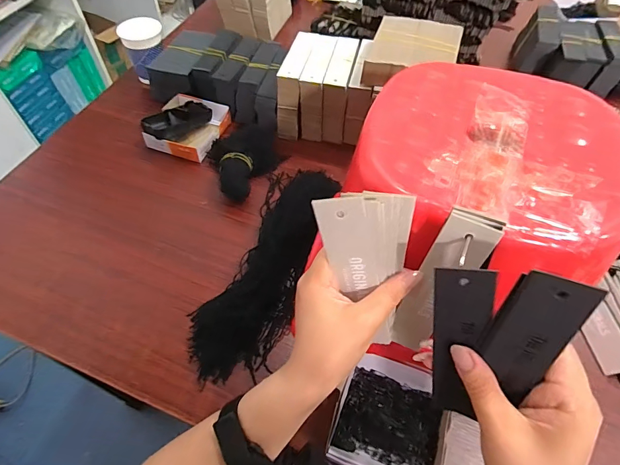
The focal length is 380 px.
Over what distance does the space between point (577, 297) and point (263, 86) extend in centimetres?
52.0

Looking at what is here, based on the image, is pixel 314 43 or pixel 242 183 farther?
pixel 314 43

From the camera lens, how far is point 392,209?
24.1 centimetres

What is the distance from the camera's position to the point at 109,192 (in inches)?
21.85

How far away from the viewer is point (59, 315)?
0.438m

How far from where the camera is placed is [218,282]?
472 mm

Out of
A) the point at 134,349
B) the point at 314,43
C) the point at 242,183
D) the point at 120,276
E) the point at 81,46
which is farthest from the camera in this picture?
the point at 81,46

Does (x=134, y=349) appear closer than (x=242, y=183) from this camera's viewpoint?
Yes

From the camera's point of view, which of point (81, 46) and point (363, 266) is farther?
point (81, 46)

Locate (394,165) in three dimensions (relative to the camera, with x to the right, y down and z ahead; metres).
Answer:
(0.060, -0.048, 0.285)

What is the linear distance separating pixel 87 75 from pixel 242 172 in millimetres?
1425

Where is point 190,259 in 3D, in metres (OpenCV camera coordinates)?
(-0.159, 0.037, 0.495)

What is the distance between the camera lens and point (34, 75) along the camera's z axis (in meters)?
1.367

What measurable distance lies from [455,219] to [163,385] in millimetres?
335

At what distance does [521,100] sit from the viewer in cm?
33.6

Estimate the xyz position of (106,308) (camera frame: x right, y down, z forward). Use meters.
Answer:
(-0.252, 0.094, 0.448)

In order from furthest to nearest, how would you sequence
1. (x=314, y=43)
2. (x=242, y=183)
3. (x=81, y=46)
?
1. (x=81, y=46)
2. (x=314, y=43)
3. (x=242, y=183)

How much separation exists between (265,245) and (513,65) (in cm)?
63.6

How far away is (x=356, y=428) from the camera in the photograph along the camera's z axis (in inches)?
14.35

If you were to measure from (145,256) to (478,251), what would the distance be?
1.352 feet

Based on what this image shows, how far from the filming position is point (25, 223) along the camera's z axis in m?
0.512

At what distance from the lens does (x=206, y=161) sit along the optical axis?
1.966 ft

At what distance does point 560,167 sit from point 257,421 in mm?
284
